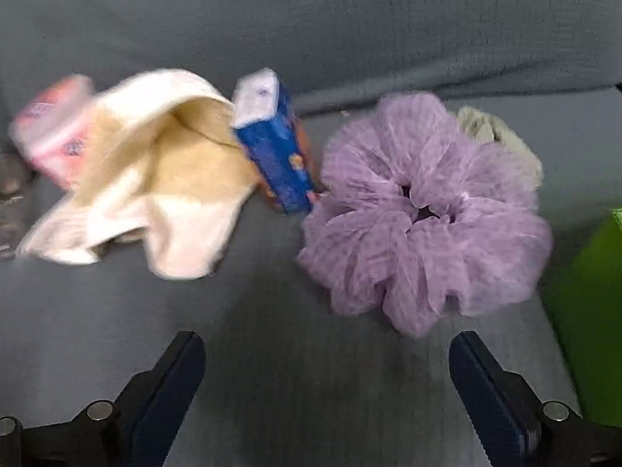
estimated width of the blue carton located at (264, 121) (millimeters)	26
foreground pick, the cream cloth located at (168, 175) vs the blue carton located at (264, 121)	blue carton
